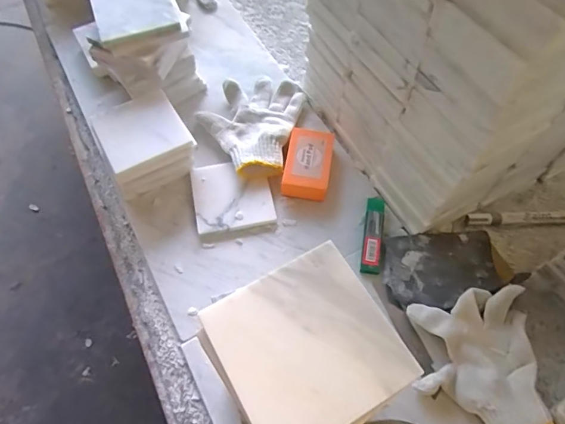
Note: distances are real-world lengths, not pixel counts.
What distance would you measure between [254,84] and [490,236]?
404 millimetres

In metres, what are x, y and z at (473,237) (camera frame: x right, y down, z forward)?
(0.245, 0.033, 0.565)

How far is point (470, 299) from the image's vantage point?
1.564ft

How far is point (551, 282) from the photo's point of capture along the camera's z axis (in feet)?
1.699

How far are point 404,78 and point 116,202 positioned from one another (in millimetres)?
398

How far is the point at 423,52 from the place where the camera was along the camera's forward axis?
1.372 feet

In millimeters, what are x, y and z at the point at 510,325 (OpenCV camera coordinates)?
(249, 124, 481)

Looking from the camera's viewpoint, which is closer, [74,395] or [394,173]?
[394,173]

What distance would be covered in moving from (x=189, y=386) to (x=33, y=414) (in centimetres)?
101.2

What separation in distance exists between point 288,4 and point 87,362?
3.692 feet

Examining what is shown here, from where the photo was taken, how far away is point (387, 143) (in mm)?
542

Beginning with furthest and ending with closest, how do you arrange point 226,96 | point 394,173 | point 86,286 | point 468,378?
point 86,286 → point 226,96 → point 394,173 → point 468,378

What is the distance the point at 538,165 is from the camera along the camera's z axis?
1.855 feet

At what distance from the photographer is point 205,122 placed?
628 millimetres

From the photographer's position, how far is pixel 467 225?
576 millimetres

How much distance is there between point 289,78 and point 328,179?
0.204 m

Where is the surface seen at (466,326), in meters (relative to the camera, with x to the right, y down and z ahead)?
(0.197, 0.123, 0.474)

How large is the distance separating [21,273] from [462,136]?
149.1 centimetres

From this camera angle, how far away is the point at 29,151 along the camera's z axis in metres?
1.664

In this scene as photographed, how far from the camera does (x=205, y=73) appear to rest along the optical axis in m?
0.704

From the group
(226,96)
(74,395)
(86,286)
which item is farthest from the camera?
(86,286)

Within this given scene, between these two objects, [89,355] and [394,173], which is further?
[89,355]

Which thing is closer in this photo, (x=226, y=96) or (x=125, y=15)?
(x=125, y=15)
